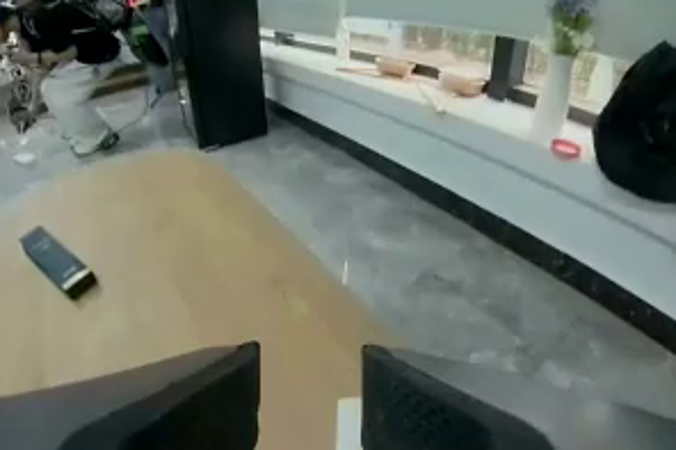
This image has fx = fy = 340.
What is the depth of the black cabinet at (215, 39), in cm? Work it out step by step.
Physical size ~ 41.3 cm
Endpoints: (173, 43), (260, 36)
Size in the image = sqrt((260 - 173)**2 + (43 - 36)**2) = 87 px
Distance from the camera = focal length * physical size / size in the image = 340 * 41.3 / 87 = 161.4 cm
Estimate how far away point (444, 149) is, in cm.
112.6
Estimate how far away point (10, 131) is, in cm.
232.3
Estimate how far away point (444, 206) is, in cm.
121.8
